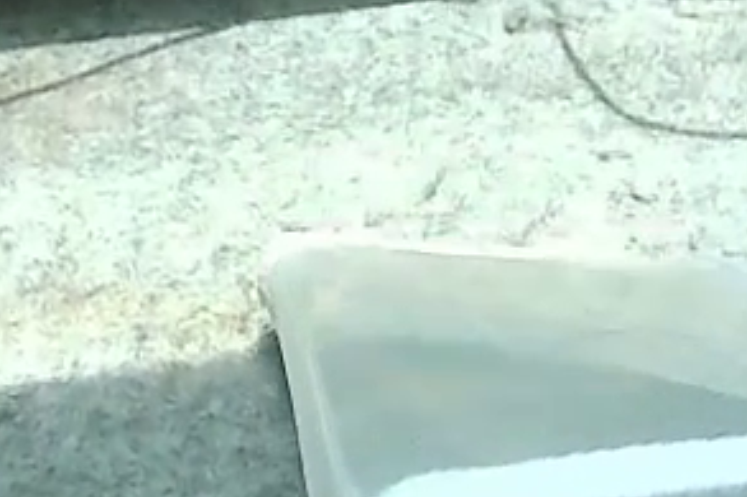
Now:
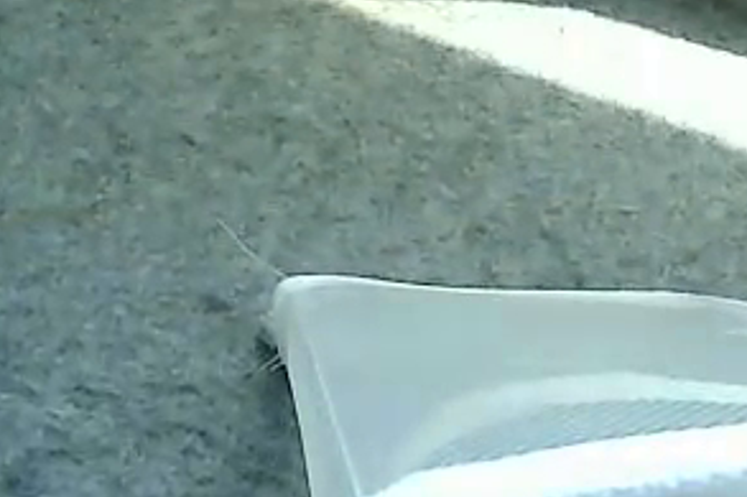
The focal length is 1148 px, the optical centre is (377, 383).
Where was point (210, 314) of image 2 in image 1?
out of view
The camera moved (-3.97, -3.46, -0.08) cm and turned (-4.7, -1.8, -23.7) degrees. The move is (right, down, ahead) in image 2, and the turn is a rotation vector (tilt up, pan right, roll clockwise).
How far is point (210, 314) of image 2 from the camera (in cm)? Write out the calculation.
Match in image 1: out of view, so can't triangulate
Depth ≈ 31.9 cm
